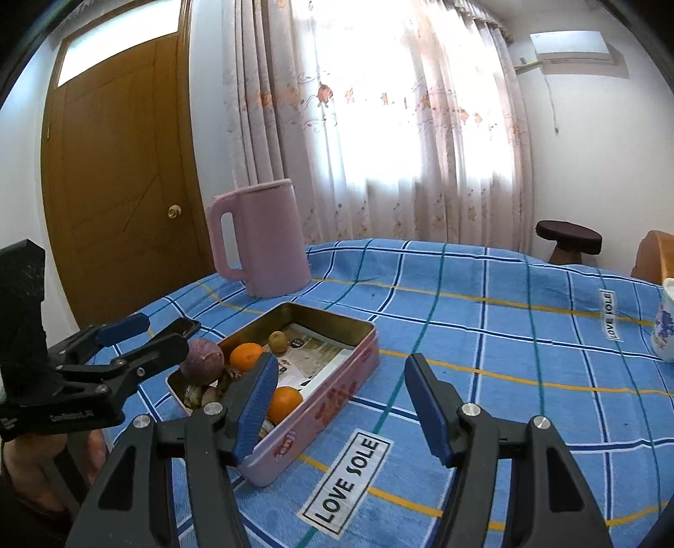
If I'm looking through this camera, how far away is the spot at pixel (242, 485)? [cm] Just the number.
15.6

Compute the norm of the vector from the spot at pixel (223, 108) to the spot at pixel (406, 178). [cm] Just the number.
96.7

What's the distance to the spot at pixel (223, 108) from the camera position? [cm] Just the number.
76.8

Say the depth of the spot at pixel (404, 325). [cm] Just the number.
34.5

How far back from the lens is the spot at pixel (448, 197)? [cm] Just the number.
137.8

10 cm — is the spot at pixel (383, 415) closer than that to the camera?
No

